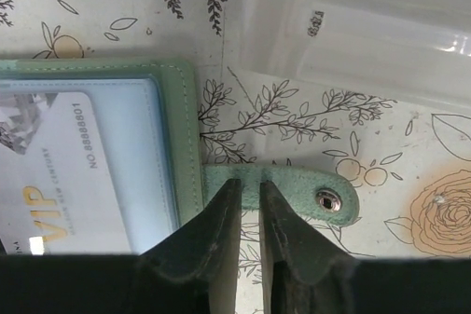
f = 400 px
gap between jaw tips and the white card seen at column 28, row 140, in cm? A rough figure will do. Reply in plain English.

About 8 centimeters from the white card seen at column 28, row 140.

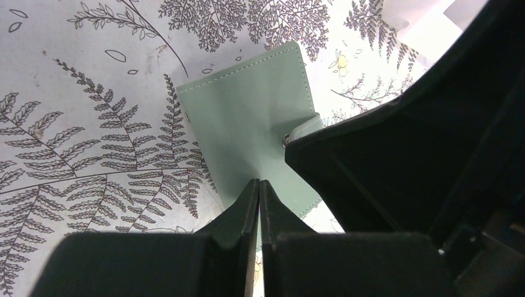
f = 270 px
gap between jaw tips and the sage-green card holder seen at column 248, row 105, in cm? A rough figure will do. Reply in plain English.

About 4 centimeters from the sage-green card holder.

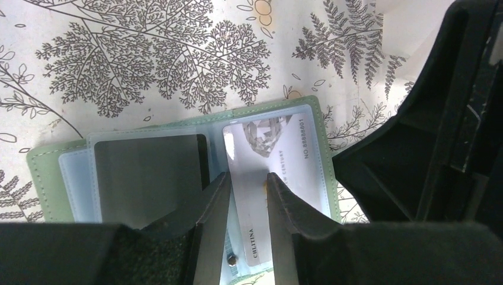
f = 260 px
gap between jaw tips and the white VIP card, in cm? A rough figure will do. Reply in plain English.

About 2 centimeters from the white VIP card.

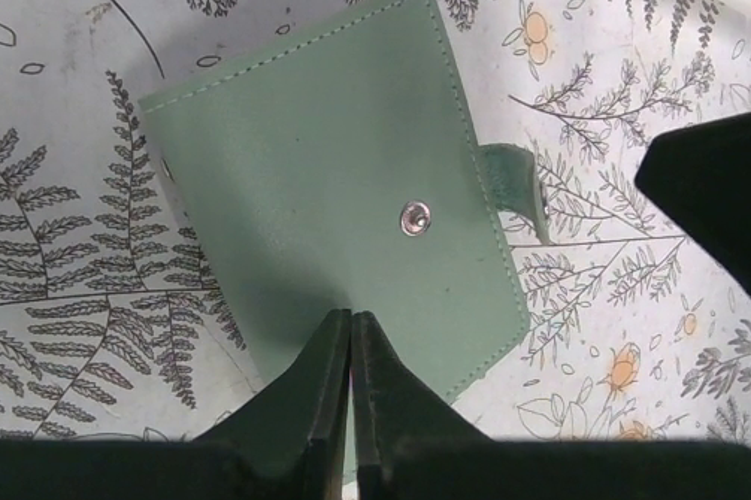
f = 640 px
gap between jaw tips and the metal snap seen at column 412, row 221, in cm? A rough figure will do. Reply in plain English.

About 3 centimeters from the metal snap seen at column 412, row 221.

